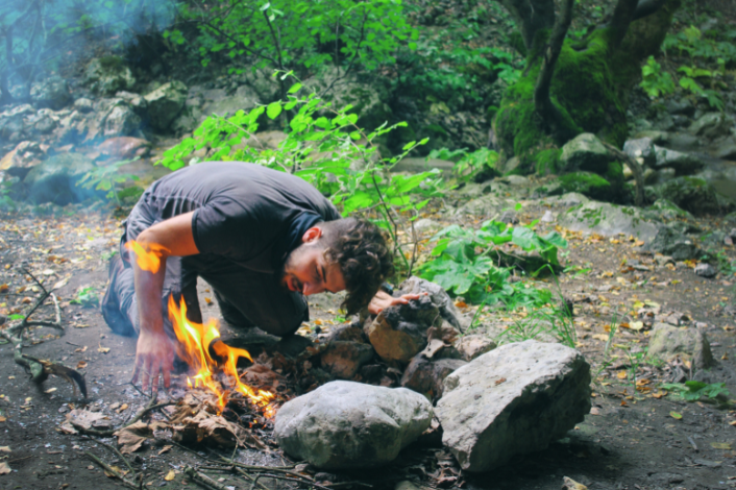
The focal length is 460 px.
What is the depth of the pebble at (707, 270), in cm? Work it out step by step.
Opposite edges: (694, 267), (717, 273)
True size ≈ 20.1 cm
Size in the image = sqrt((717 - 694)^2 + (273 - 267)^2) = 24 px
Distance from the camera = focal length * true size / size in the image = 460 * 20.1 / 24 = 385.2 cm
